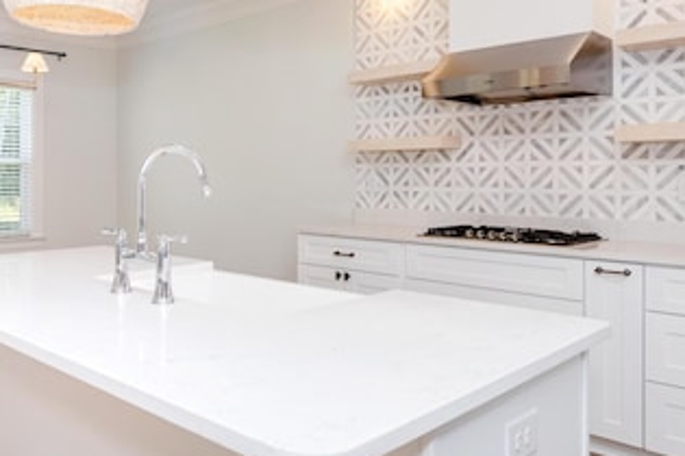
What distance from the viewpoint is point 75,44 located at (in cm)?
592

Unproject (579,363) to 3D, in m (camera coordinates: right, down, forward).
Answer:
(0.53, 0.30, 1.59)

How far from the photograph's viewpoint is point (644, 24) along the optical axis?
3.21 meters

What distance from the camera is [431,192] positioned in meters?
4.07

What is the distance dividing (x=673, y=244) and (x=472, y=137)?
45.8 inches

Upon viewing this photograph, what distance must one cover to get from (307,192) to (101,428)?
3150 mm

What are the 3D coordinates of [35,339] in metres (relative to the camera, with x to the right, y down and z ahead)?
(-0.66, 0.24, 1.39)

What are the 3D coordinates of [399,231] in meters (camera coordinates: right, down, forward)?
(0.31, 0.01, 3.84)

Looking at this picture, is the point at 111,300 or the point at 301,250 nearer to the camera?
the point at 111,300

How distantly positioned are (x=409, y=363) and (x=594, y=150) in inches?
98.6

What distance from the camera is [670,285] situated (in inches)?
107

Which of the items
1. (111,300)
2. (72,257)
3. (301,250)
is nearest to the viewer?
(111,300)

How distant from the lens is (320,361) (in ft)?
4.22

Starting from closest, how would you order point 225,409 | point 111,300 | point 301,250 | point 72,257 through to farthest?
point 225,409
point 111,300
point 72,257
point 301,250

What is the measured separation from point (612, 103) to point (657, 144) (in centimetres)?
29

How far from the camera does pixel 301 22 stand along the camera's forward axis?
15.3 ft

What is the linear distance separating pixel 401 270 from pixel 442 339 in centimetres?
205

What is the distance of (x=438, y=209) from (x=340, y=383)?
2.97 meters

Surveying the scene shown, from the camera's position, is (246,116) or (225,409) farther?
(246,116)

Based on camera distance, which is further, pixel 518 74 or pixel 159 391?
pixel 518 74

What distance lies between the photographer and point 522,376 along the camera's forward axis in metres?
1.28

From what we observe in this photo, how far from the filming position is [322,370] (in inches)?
48.5

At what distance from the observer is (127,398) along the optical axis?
3.70 feet
